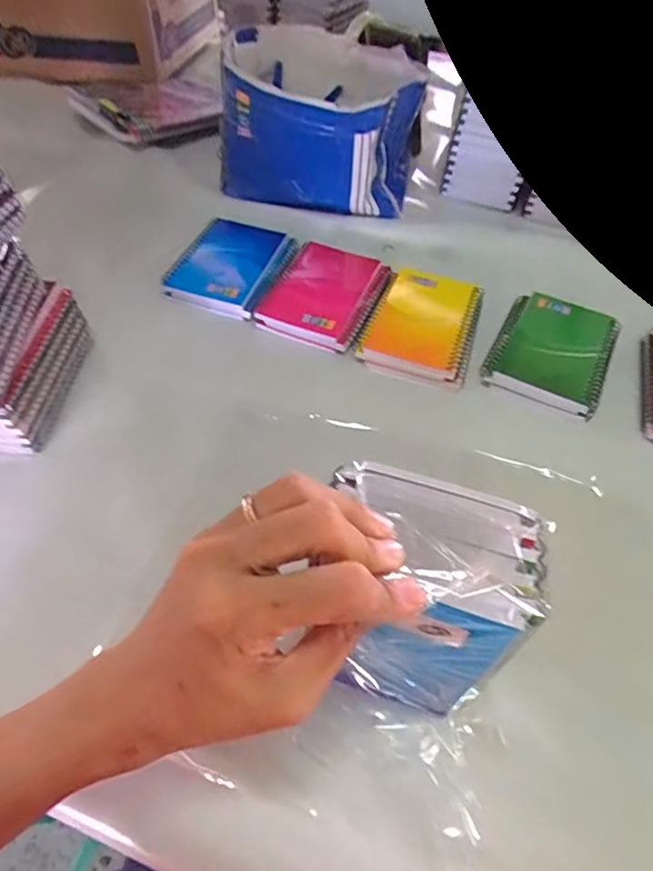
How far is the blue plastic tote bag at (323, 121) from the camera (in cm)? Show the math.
Endpoints: (222, 100), (423, 100)
Physical span ≈ 23.0 cm
Apparent span = 423 - 222 = 201 px
Focal length ≈ 520 px
Distance from the camera = focal length × physical span / apparent span = 520 × 23.0 / 201 = 59.5 cm
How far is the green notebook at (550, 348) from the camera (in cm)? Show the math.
Endpoints: (497, 334), (607, 373)
Physical span ≈ 10.5 cm
Apparent span = √((607 - 497)² + (373 - 334)²) = 117 px
Distance from the camera = focal length × physical span / apparent span = 520 × 10.5 / 117 = 46.7 cm
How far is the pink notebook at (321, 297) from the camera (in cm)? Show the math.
Endpoints: (345, 251), (294, 338)
Physical span ≈ 9.7 cm
Apparent span = √((345 - 294)² + (338 - 251)²) = 101 px
Distance from the camera = focal length × physical span / apparent span = 520 × 9.7 / 101 = 49.9 cm
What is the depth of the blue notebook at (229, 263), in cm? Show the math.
Endpoints: (163, 292), (295, 241)
Physical span ≈ 14.1 cm
Apparent span = √((295 - 163)² + (292 - 241)²) = 142 px
Distance from the camera = focal length × physical span / apparent span = 520 × 14.1 / 142 = 51.6 cm
